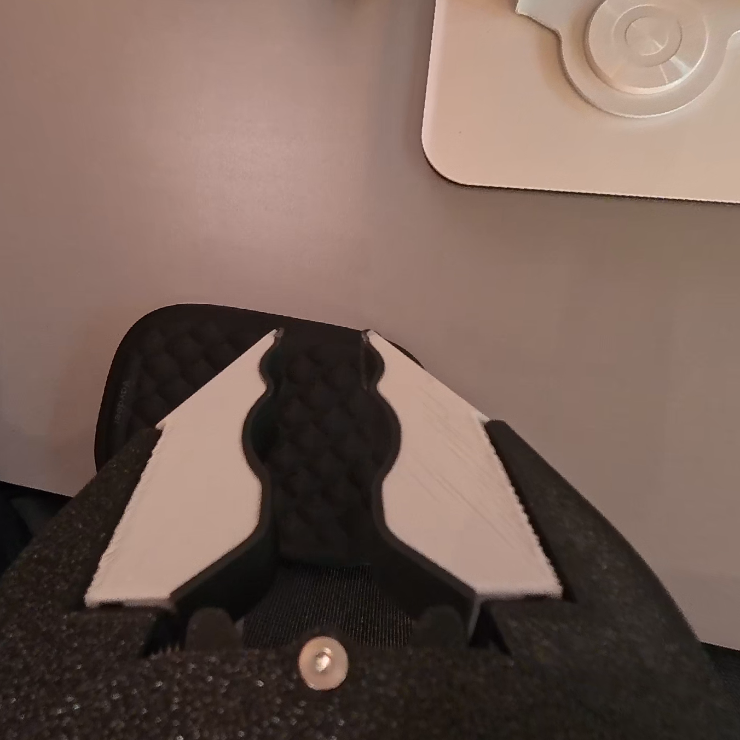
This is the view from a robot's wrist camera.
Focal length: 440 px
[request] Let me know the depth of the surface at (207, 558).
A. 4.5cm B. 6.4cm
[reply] B
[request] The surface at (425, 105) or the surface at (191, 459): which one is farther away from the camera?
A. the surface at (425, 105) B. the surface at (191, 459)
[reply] A
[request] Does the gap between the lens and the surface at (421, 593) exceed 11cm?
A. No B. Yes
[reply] A
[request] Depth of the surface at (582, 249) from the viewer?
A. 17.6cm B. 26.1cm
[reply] B
